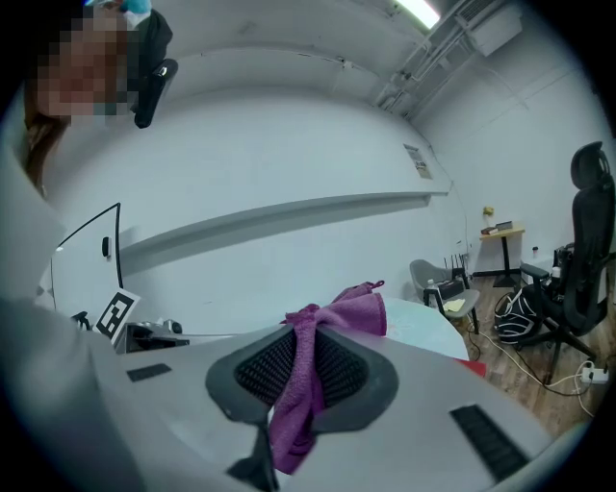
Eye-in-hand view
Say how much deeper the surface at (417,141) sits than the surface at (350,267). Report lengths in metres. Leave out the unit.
0.472
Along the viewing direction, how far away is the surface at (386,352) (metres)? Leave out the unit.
0.062
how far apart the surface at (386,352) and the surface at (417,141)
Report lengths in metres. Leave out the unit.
2.844
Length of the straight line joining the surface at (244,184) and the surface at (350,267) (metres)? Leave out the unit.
0.981
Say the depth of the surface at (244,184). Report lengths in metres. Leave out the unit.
0.852
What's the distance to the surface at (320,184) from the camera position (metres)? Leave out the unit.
0.994
